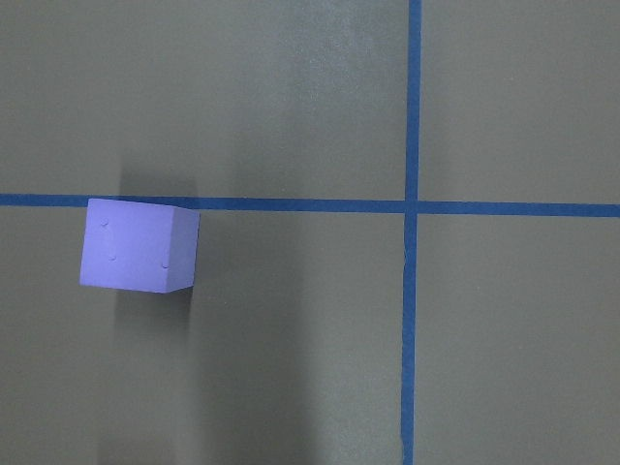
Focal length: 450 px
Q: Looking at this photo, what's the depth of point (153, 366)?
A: around 36.1 centimeters
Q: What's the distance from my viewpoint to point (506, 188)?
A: around 35.6 centimeters
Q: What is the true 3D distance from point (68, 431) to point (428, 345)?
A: around 30.0 centimeters
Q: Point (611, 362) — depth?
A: around 34.7 centimeters
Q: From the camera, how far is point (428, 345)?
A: around 35.4 centimeters
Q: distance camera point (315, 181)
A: around 36.2 centimeters
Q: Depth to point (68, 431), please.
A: around 36.2 centimeters
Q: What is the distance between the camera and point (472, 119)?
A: around 35.9 centimeters
